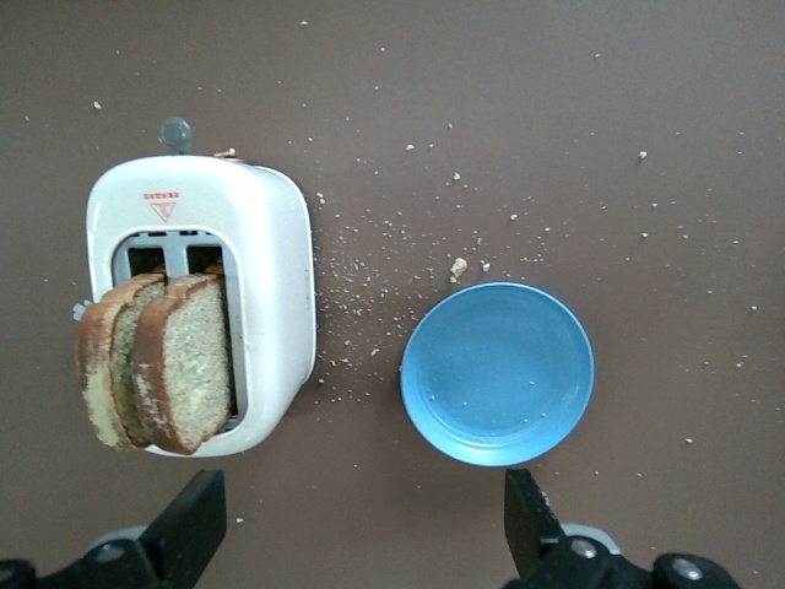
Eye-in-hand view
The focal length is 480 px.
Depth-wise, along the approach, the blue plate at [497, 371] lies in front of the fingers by 13.3 inches.
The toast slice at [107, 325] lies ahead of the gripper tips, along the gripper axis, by 4.2 inches.
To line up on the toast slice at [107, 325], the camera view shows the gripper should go up.
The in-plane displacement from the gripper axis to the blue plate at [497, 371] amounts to 4.6 inches to the right and 1.7 inches down.
